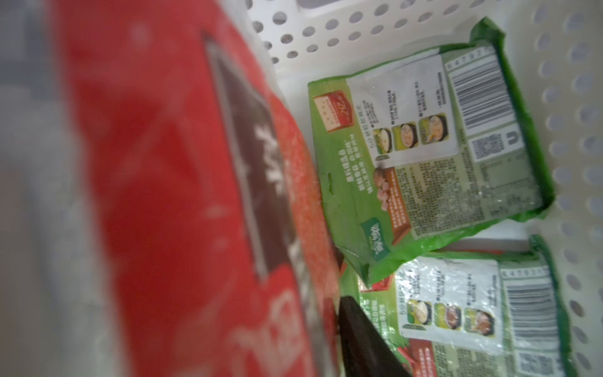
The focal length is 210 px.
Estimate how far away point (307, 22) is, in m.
0.122
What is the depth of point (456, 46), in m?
0.128
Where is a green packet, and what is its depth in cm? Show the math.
Pixel: (432, 165)
Edges: (391, 61), (456, 240)
Apparent span = sqrt((456 - 391)^2 + (240 - 61)^2) = 190 px
Real span ≈ 11.4 cm
Depth = focal length * real span / apparent span = 210 * 11.4 / 190 = 12.6 cm
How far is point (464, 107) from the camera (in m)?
0.126
